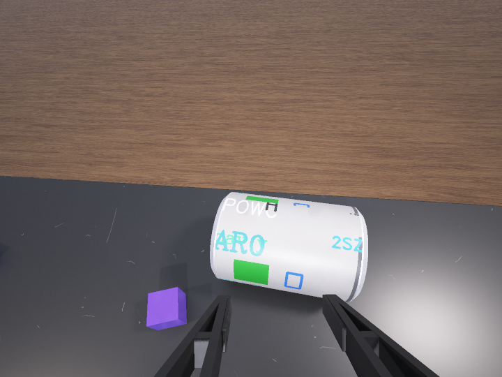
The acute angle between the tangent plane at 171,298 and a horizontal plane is 0°.
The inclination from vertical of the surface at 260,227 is 79°.
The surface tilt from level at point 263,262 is 49°.
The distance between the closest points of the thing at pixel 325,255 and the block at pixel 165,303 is 3 centimetres.
